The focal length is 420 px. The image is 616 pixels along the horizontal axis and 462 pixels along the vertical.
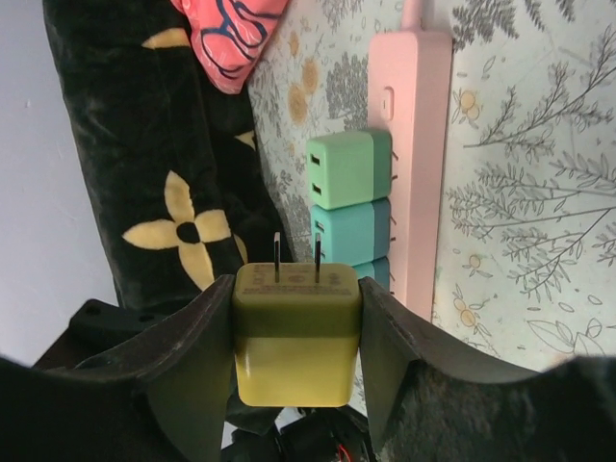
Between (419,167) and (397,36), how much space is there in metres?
0.072

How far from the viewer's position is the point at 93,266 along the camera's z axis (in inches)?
27.73

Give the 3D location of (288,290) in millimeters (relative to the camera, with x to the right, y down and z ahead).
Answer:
(-6, 18, 129)

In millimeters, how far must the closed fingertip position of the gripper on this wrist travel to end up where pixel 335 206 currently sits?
105

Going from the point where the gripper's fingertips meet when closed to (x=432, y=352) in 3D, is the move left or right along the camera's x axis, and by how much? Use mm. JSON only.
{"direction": "right", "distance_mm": 28}

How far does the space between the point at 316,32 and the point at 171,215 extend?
256 mm

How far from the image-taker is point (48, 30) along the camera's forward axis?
0.499 meters

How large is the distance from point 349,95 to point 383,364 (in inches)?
10.42

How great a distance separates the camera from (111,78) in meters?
0.482

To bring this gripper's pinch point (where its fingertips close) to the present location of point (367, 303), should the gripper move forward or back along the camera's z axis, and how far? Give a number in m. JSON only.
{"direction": "back", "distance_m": 0.025}

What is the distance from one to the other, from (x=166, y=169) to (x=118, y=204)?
7.7cm

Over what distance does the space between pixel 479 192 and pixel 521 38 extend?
80mm

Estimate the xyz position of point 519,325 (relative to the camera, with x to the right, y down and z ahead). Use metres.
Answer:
(0.119, 0.053, 0.234)

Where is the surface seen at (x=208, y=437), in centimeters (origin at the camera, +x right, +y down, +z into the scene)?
(-2.3, 4.9, 9.6)

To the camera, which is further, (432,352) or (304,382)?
(304,382)

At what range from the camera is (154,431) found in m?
0.062

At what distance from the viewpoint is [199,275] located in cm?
46.6

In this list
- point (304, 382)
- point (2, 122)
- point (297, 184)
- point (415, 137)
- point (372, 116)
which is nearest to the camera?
point (304, 382)

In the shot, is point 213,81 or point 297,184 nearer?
point 297,184

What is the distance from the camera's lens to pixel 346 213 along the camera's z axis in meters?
0.252

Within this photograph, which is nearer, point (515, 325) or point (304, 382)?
point (304, 382)

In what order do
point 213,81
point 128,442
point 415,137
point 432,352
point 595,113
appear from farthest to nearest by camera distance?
point 213,81 > point 415,137 > point 595,113 > point 432,352 > point 128,442

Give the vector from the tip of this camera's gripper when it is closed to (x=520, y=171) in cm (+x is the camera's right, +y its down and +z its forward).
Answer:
(11.0, -5.0, 6.1)

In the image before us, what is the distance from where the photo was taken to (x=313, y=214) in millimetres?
264

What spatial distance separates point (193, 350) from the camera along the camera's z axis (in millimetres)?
85

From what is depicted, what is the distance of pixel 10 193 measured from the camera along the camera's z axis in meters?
0.656

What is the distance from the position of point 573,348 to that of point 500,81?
13.8 centimetres
